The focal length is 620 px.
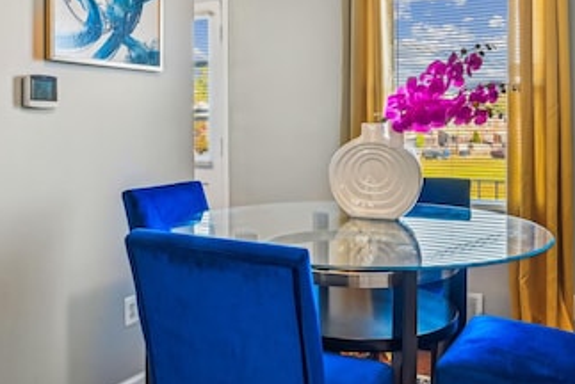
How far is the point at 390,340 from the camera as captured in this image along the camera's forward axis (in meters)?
1.85

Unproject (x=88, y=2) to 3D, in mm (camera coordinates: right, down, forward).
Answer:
(-786, -747, 2390)

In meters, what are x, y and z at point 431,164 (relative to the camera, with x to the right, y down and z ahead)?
(0.78, -0.15, 3.39)

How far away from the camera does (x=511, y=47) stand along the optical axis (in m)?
3.01

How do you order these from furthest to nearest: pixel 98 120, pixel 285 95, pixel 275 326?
pixel 285 95, pixel 98 120, pixel 275 326

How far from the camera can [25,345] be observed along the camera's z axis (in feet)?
7.52

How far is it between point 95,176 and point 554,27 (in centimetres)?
218

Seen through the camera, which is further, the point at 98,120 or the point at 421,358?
the point at 421,358

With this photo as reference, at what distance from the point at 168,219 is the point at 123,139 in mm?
551

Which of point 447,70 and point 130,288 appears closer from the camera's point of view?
point 447,70

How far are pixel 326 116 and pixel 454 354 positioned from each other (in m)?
2.06

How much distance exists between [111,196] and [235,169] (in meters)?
1.40

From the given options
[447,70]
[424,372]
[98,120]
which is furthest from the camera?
[424,372]

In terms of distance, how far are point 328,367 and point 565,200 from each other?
69.4 inches

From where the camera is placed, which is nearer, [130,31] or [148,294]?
[148,294]

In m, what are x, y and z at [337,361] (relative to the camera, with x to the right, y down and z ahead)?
(0.13, 0.46, 1.73)

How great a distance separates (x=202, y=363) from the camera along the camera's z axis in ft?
4.85

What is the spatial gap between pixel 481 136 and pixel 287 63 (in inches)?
48.0

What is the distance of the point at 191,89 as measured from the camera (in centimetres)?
299

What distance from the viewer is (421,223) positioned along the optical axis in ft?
7.56

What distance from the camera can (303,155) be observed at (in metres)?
3.73

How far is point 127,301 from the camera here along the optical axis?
9.00 feet

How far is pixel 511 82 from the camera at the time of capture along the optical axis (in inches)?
119
